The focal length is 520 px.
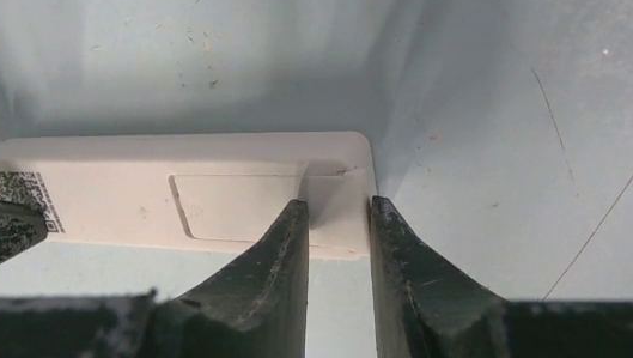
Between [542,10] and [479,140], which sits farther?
[479,140]

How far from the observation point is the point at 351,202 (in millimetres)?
145

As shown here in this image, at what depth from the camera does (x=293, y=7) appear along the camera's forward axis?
144mm

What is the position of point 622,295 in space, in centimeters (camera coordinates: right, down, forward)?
(9.4, 3.5, 15.4)

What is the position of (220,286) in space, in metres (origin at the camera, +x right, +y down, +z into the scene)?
(-0.015, 0.017, 0.085)

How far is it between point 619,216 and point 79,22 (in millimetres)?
178

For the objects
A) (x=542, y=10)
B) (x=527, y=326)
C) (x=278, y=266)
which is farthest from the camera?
(x=542, y=10)

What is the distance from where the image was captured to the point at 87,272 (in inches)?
9.30

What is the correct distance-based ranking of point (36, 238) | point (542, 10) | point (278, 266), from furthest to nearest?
point (36, 238) > point (542, 10) > point (278, 266)

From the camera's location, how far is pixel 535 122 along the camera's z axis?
137 mm

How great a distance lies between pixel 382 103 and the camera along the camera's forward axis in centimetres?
15.0

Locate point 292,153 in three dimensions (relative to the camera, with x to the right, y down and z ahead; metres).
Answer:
(-0.007, -0.007, 0.147)

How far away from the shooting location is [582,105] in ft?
0.430

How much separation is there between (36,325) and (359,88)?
0.407ft

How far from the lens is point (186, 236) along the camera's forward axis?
17.4cm

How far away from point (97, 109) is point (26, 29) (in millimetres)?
36

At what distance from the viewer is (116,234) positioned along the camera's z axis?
0.604 ft

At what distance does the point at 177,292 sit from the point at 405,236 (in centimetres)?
14.0

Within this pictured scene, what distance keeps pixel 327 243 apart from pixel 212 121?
5.7 centimetres

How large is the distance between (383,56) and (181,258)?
12.0 cm

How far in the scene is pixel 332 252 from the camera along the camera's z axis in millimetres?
156

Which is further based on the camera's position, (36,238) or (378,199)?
(36,238)

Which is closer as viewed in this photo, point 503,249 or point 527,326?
point 527,326
